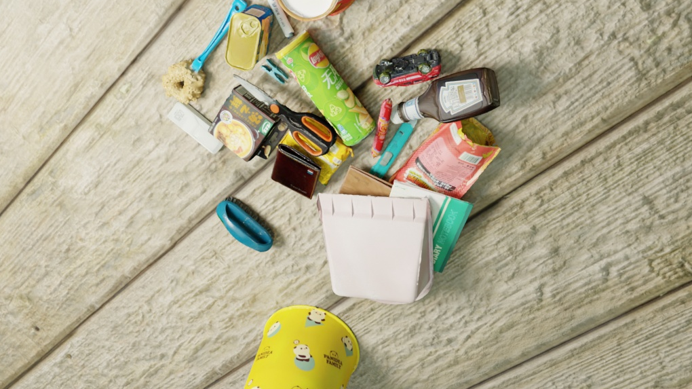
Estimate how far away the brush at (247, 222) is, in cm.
129.9
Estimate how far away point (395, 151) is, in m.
1.17
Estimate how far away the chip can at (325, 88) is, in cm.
112.3
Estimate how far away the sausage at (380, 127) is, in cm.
113.3
